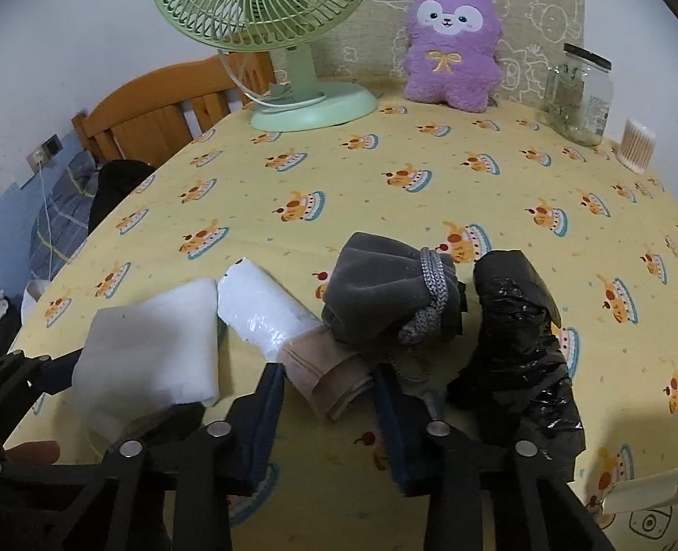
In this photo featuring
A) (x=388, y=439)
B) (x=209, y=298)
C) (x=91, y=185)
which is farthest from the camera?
(x=91, y=185)

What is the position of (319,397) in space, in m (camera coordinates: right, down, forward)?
(-0.007, 0.047, 0.107)

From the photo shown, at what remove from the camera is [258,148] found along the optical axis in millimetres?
294

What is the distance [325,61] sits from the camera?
443 millimetres

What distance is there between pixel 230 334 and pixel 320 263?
64 mm

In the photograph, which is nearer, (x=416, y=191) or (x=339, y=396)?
(x=339, y=396)

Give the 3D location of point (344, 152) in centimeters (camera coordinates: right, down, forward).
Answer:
(0.6, -11.5, 26.2)

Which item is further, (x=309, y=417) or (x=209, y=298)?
(x=209, y=298)

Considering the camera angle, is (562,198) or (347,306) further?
(562,198)

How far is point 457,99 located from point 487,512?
0.42 m

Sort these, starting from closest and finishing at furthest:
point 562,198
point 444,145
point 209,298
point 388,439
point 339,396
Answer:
point 388,439 → point 339,396 → point 209,298 → point 562,198 → point 444,145

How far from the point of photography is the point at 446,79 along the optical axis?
30.8 cm

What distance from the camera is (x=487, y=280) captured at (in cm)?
10.3

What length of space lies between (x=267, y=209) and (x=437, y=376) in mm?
163

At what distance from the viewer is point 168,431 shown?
0.10 m

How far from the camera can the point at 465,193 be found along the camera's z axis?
0.20 m

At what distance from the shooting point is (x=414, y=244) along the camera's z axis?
0.572 ft

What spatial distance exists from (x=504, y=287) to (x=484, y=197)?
129 mm

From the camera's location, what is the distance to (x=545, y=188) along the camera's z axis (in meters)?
0.21

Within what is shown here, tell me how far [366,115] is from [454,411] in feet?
1.11

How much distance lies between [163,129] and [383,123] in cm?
68.4

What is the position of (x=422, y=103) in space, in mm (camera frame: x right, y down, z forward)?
(117, -241, 355)

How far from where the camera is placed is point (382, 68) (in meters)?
0.42
